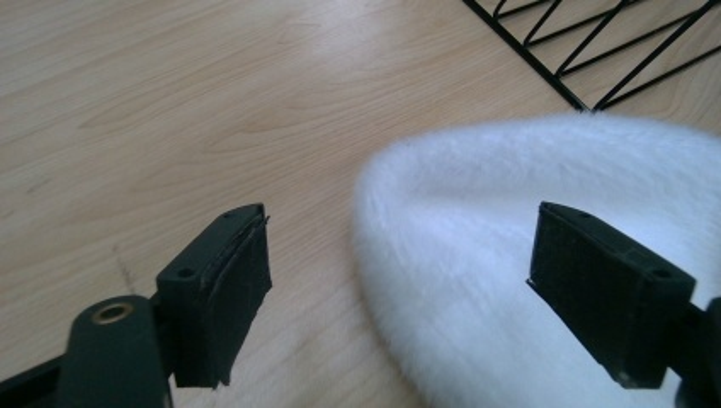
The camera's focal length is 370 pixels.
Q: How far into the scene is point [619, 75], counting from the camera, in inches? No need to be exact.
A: ~9 inches
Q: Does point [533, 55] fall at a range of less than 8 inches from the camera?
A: no
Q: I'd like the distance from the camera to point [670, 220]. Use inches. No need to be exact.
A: ~7 inches
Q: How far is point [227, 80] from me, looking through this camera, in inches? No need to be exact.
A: ~9 inches
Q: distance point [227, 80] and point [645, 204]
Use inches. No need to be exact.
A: ~10 inches
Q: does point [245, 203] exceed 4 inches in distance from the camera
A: yes
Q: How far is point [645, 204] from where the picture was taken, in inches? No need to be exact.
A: ~7 inches
